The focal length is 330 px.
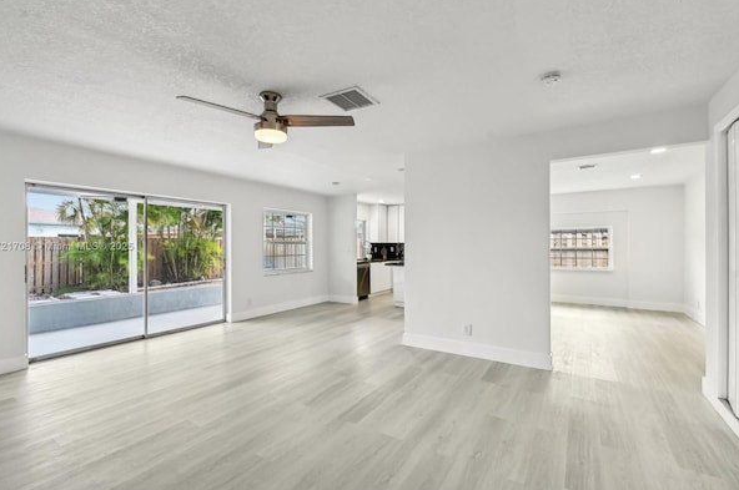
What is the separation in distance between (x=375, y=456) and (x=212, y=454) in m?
1.03

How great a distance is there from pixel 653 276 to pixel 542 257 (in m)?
4.87

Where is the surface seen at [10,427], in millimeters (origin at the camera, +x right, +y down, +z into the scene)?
(-2625, 1335, 2421)

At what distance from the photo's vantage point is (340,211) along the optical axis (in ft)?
25.9

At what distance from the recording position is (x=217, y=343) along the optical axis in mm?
4526

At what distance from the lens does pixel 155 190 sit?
4.77 meters

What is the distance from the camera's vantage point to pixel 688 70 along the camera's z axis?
2.24 metres

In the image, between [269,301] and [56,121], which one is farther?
[269,301]

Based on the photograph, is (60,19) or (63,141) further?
(63,141)

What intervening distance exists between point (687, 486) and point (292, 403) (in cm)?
256

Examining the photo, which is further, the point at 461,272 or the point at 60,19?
the point at 461,272

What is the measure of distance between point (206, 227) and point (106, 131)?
3425 mm

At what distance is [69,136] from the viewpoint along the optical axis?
11.8 ft

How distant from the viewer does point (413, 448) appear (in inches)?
83.2

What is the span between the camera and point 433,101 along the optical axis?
2.78 metres

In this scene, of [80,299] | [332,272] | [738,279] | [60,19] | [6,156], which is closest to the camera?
[60,19]

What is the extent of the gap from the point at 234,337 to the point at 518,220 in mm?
4174

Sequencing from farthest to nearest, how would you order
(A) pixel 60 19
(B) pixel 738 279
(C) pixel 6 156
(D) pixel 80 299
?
(D) pixel 80 299 → (C) pixel 6 156 → (B) pixel 738 279 → (A) pixel 60 19

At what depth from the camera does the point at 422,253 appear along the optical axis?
4.23 metres

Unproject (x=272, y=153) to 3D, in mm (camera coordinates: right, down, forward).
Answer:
(-1265, -1191, 4322)

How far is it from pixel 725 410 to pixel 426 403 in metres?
2.18

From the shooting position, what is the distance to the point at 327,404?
2.72 m

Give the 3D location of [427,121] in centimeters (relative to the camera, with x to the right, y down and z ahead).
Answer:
(57, -122, 323)
